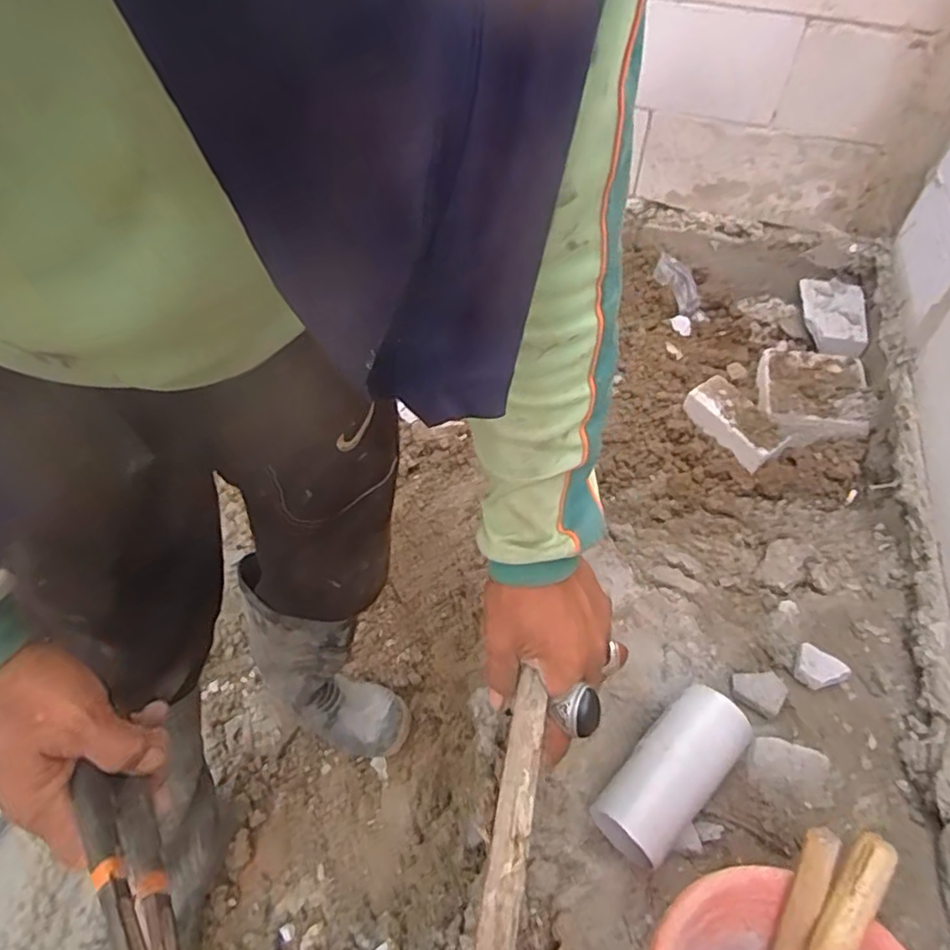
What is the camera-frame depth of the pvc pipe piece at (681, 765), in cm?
73.5
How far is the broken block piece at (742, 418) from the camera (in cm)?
127.9
